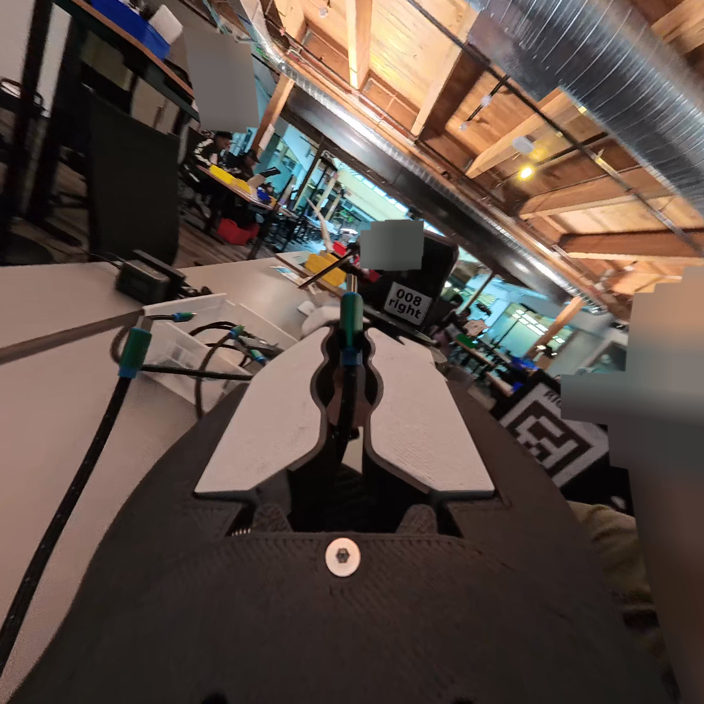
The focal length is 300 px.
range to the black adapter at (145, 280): 22.5 inches
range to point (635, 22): 63.0 inches
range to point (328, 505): 16.0 inches
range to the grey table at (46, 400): 12.9 inches
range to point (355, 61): 164.5 inches
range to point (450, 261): 9.7 inches
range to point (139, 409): 15.2 inches
